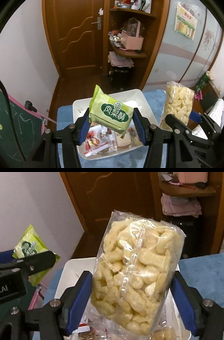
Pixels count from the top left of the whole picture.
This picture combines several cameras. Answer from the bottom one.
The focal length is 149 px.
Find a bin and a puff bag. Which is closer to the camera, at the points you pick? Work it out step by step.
Bin: pixel (65, 280), depth: about 38.0 cm
Puff bag: pixel (138, 273), depth: about 10.2 cm
Depths: 10.2 < 38.0
Closer to the camera: puff bag
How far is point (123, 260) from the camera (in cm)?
10.7
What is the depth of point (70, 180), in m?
1.336
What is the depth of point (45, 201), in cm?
108.9
